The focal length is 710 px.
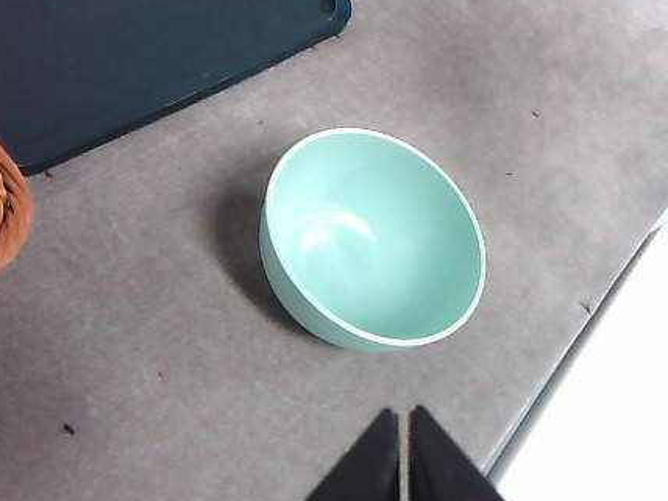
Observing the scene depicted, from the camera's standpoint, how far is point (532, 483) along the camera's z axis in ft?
1.257

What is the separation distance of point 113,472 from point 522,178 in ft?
1.074

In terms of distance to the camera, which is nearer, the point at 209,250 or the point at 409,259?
the point at 209,250

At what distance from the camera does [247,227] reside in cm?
38.7

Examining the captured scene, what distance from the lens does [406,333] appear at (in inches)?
14.30

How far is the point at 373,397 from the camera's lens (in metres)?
0.370

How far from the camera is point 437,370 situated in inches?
15.53

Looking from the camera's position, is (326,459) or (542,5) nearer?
(326,459)

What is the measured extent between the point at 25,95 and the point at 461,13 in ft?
1.085

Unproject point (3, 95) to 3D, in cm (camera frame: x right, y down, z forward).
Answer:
(-15.6, -7.4, 35.8)

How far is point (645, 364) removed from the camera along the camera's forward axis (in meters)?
0.458

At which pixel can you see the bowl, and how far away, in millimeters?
(373, 239), 408 millimeters

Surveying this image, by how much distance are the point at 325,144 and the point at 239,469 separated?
0.538ft

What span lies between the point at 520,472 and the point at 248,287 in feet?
0.590

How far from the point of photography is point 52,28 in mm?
386

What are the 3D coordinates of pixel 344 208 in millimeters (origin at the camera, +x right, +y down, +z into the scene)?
(6, -24, 405)

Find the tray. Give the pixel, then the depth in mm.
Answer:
[97,0], 406 mm

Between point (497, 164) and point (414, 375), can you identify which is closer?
point (414, 375)

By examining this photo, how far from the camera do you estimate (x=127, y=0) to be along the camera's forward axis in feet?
1.361
